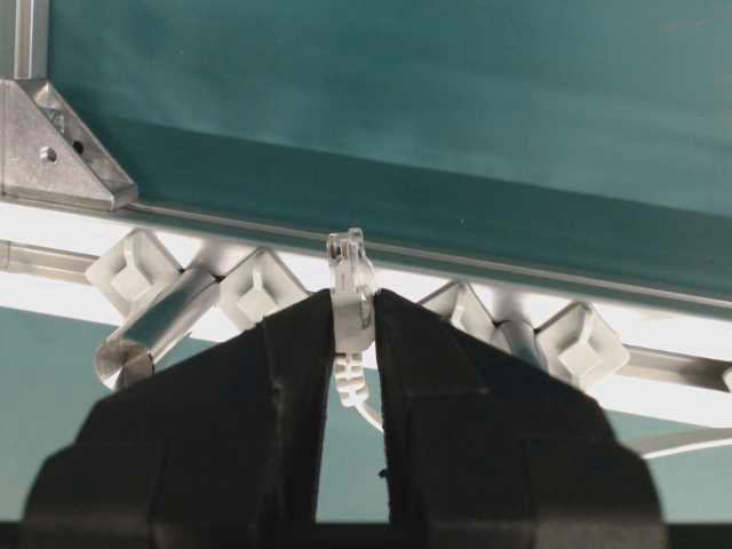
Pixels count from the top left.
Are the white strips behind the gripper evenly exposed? No, they are overexposed and look blown out in places.
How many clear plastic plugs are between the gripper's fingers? Just one.
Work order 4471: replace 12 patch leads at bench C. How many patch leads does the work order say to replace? The work order says to replace 12 patch leads.
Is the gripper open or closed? The gripper is closed on a connector.
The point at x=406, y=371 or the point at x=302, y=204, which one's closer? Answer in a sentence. Between the point at x=302, y=204 and the point at x=406, y=371, the one more in the foreground is the point at x=406, y=371.
